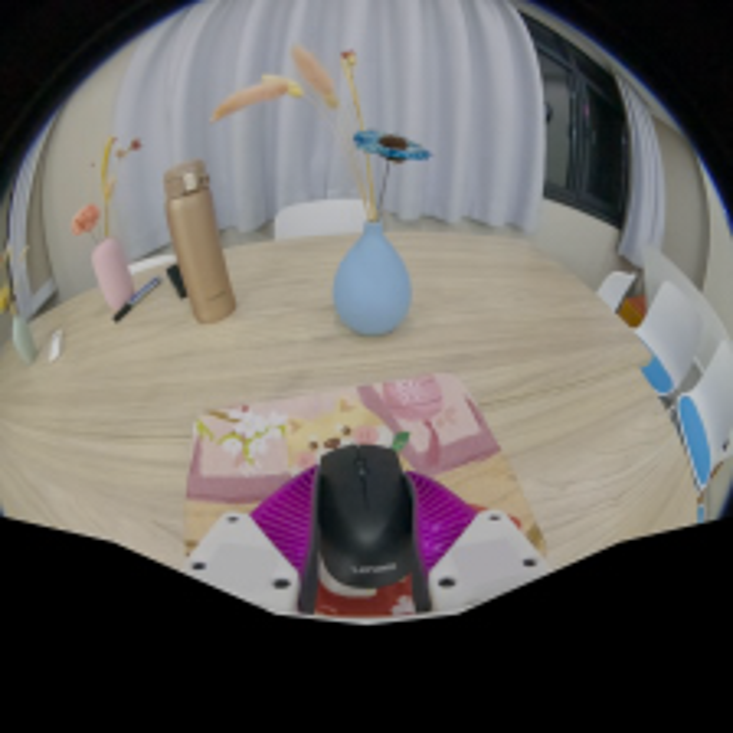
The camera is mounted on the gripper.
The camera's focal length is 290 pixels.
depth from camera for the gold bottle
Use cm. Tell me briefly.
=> 24.0 cm or so.
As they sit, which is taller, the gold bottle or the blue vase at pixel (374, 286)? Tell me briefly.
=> It's the gold bottle.
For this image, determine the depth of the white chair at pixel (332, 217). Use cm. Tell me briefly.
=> 87.0 cm from the camera.
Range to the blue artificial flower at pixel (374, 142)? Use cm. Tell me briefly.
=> It's 17.9 cm away.
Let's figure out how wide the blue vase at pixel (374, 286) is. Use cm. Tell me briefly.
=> I'd put it at 7.3 cm.
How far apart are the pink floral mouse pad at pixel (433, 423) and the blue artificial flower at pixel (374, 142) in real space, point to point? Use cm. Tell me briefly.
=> About 24.4 cm apart.
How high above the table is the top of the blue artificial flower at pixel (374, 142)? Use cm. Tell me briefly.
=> Its top is 21.7 cm up.
